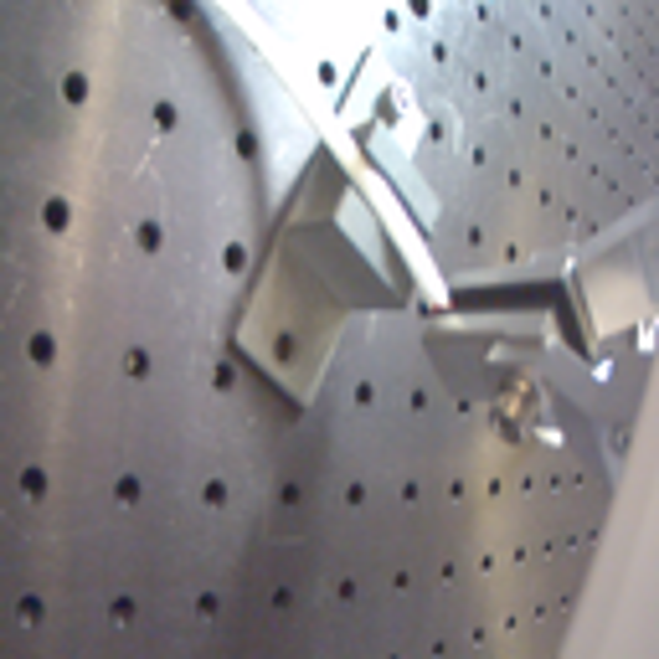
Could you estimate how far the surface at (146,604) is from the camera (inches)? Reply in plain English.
From the lens, the surface at (146,604) is about 5.2 in away.
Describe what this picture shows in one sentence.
A thin, pale cable runs across a metal surface dotted with rows of holes, passing a grey block-like holder and ending near the gripper's metal jaws.
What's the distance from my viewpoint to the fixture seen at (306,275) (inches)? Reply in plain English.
The distance from the camera to the fixture seen at (306,275) is 6.2 in.
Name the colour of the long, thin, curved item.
White or cream
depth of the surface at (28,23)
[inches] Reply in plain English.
The range from the camera to the surface at (28,23) is 4.4 in.
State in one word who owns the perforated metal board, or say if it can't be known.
Unknown
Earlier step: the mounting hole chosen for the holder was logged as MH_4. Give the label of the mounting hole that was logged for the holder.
MH_4
